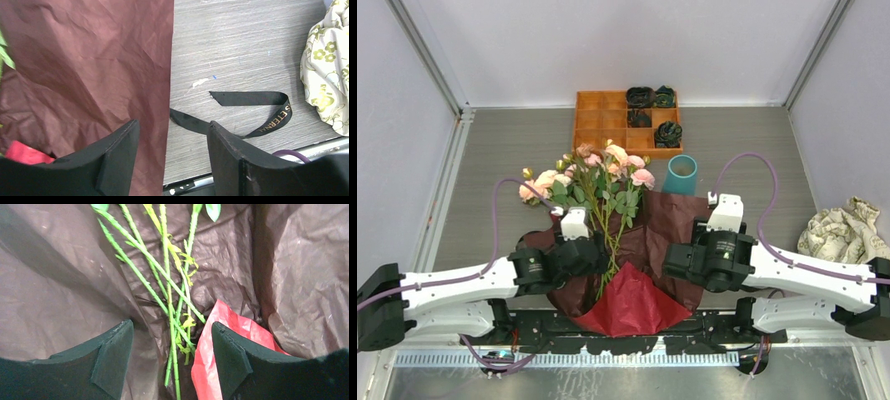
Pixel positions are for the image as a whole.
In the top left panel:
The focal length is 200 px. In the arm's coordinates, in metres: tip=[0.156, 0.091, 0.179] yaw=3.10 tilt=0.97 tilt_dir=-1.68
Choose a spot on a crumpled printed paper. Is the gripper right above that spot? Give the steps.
Crumpled printed paper: pixel (340, 67)
Going straight down, the gripper lands at: (162, 122)
Gap right in the picture: about 0.251 m
Gap up in the picture: about 0.080 m
Picture right, in the arm's axes = (cos(yaw), sin(yaw)) = (cos(3.10), sin(3.10)) = (-0.999, 0.042)
Picture up, in the arm's axes = (-sin(yaw), cos(yaw)) = (-0.042, -0.999)
Move = gap right * picture right + gap up * picture up = 0.251 * (-0.999, 0.042) + 0.080 * (-0.042, -0.999) = (-0.254, -0.069) m
New position = tip + move = (0.156, 0.091) + (-0.254, -0.069) = (-0.098, 0.022) m
Length of the move = sqrt((-0.254)^2 + (-0.069)^2) = 0.263 m
Lined up (within 0.02 m)? 0.263 >= 0.02, so no
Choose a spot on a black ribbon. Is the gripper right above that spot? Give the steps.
Black ribbon: pixel (257, 98)
Going straight down, the gripper lands at: (162, 122)
Gap right in the picture: about 0.167 m
Gap up in the picture: about 0.042 m
Picture right, in the arm's axes = (cos(yaw), sin(yaw)) = (cos(3.10), sin(3.10)) = (-0.999, 0.042)
Picture up, in the arm's axes = (-sin(yaw), cos(yaw)) = (-0.042, -0.999)
Move = gap right * picture right + gap up * picture up = 0.167 * (-0.999, 0.042) + 0.042 * (-0.042, -0.999) = (-0.169, -0.035) m
New position = tip + move = (0.156, 0.091) + (-0.169, -0.035) = (-0.013, 0.056) m
Length of the move = sqrt((-0.169)^2 + (-0.035)^2) = 0.173 m
Lined up (within 0.02 m)? 0.173 >= 0.02, so no
